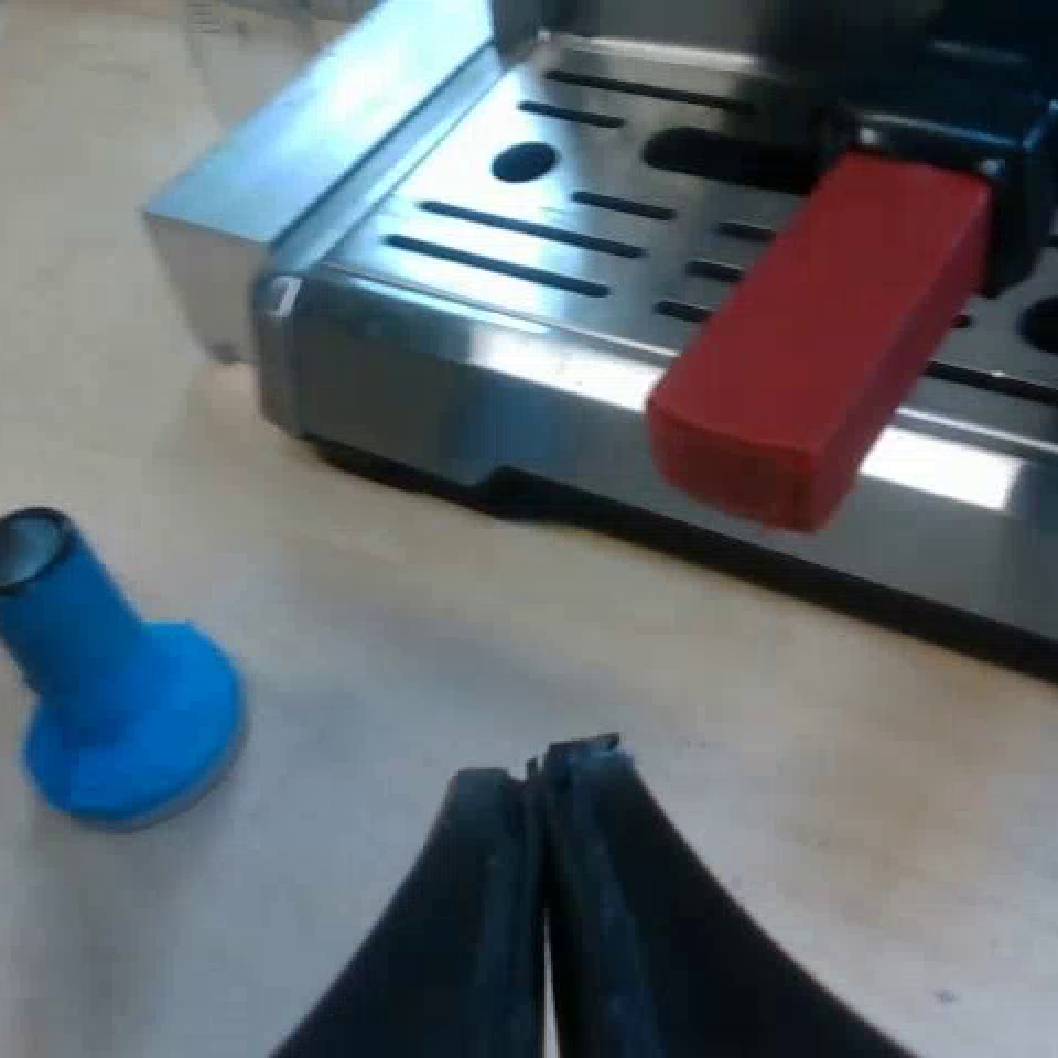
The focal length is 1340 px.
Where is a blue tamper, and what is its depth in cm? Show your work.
Pixel: (98, 684)
Edge pixels: (58, 512), (166, 812)
Apparent size = √((166 - 58)² + (812 - 512)²) = 319 px
True size ≈ 7.2 cm
Depth = focal length · true size / apparent size = 1340 · 7.2 / 319 = 30.2 cm
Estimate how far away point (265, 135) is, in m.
0.40
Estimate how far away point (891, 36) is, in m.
0.34
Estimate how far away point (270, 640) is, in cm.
33.9
